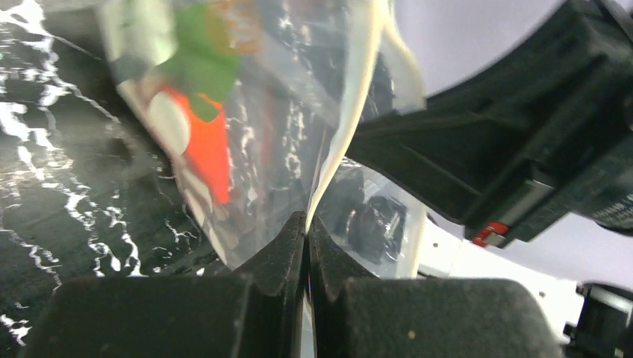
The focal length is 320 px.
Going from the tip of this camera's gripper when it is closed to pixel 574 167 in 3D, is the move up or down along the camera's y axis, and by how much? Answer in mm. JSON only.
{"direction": "up", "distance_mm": 23}

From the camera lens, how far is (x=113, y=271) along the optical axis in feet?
0.984

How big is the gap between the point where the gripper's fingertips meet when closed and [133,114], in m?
0.214

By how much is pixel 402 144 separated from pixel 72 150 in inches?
9.89

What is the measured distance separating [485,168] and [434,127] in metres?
0.033

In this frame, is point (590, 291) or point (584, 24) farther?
point (590, 291)

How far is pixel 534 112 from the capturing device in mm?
124

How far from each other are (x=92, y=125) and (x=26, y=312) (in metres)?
0.159

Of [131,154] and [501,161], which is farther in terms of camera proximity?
[131,154]

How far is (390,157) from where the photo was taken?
0.176 metres

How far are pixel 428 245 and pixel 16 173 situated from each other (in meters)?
0.410

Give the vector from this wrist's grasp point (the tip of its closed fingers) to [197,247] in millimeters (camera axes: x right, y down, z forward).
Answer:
(-126, 56, 215)

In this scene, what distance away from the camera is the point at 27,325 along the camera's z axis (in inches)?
10.17

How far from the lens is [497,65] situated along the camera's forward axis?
14.5cm

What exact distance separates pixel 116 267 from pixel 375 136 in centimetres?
27.4

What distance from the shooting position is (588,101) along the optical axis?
0.107 meters

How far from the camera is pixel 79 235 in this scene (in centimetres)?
27.1

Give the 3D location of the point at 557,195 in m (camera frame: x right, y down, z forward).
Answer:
(0.100, 0.006, 0.129)

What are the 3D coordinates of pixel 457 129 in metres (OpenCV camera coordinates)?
(0.068, -0.024, 0.148)

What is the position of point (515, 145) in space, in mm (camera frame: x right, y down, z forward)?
(87, -16, 136)

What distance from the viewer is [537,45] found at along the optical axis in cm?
13.0

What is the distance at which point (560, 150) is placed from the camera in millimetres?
122

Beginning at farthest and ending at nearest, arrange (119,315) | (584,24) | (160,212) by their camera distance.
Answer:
1. (160,212)
2. (584,24)
3. (119,315)

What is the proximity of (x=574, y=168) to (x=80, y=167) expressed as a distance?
31.9 centimetres

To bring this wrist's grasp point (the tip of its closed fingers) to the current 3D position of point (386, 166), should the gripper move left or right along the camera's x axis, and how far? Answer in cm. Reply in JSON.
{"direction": "right", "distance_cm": 4.4}

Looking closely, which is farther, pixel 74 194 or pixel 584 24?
pixel 74 194

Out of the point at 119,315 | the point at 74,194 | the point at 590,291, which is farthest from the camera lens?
the point at 590,291
